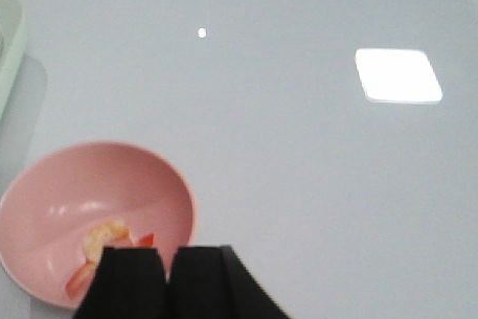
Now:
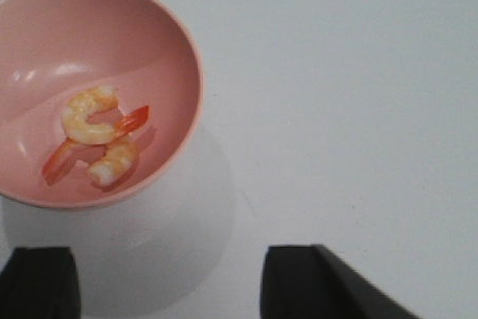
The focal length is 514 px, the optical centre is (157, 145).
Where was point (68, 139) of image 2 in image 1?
[87, 261]
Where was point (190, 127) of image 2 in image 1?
hidden
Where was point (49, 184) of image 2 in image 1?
[70, 298]
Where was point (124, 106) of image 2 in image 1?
[134, 234]
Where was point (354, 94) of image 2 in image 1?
[319, 229]
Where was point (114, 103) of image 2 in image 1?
[126, 232]
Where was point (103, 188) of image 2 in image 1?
hidden
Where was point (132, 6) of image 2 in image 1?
[141, 159]
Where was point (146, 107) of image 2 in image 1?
[152, 234]
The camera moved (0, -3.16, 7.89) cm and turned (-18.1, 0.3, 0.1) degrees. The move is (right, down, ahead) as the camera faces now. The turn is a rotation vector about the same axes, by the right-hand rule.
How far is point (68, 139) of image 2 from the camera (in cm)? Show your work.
In image 1: (87, 261)
Lens distortion: small
Without the rotation = (87, 261) rotated by (18.1, -0.3, -0.1) degrees = (86, 97)
Disparity in y = 97 - 139 = -42 px
Pixels from centre = 97 - 145 = -48 px
Depth = (focal length * move down - pixels from centre * move ahead) / disparity = (514 * (-3.16) - (-48) * 7.89) / (-42) = (-1624.24 - (-378.72)) / (-42) = -1245.52 / (-42) = 29.7 cm
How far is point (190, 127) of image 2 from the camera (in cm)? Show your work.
In image 1: hidden, so can't triangulate
Depth by eye ~ 25.5 cm
